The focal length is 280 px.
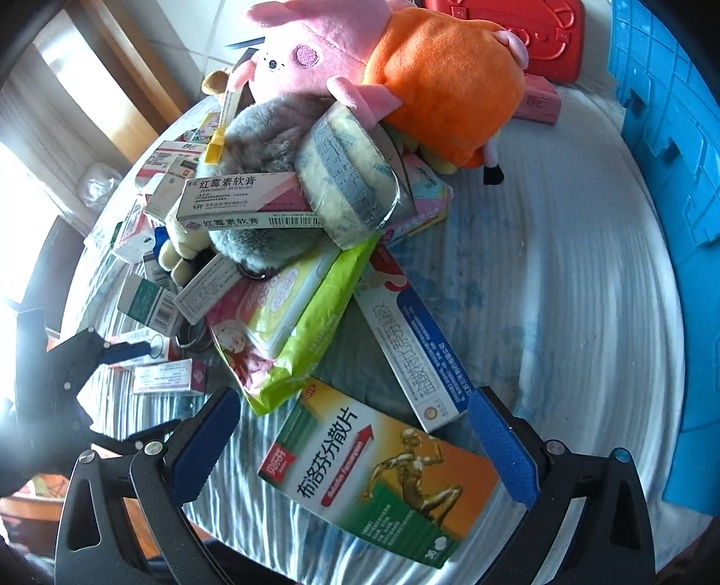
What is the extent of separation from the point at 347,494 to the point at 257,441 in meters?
0.087

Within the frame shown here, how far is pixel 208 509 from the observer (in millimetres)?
177

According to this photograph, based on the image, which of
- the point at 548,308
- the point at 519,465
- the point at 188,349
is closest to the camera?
the point at 519,465

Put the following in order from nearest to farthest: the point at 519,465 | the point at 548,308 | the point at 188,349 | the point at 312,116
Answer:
the point at 519,465
the point at 312,116
the point at 548,308
the point at 188,349

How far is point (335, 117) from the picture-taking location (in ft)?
0.417

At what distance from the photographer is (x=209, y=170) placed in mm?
141

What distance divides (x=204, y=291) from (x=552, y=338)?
0.267 meters

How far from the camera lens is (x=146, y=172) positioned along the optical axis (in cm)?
24.4

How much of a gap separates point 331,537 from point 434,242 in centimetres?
24.9

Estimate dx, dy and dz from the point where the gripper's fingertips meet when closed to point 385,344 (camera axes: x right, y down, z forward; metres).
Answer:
(0.019, -0.013, 0.050)

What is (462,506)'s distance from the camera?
130 mm

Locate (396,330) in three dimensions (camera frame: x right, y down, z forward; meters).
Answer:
(0.028, 0.014, 0.181)

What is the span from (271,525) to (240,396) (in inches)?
4.49

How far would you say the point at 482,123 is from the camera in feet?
0.460

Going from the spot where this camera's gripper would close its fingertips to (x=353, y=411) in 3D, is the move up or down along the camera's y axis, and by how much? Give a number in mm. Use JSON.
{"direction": "down", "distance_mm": 29}

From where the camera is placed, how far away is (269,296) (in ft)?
0.636

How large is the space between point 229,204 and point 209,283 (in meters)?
0.081

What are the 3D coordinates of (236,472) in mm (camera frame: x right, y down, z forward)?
(-98, 137, 187)

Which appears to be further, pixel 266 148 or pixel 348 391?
pixel 348 391

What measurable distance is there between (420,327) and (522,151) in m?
0.252

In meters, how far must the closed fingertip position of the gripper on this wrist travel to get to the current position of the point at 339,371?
0.074

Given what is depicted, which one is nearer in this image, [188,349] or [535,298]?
[535,298]

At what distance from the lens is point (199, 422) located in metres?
0.081

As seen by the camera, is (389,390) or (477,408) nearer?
(477,408)

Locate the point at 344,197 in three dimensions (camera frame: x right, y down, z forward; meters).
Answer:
(-0.005, -0.055, 0.129)

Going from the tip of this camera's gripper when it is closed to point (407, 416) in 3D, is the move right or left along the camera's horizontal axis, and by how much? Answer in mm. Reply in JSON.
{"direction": "right", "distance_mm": 35}

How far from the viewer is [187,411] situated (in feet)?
0.712
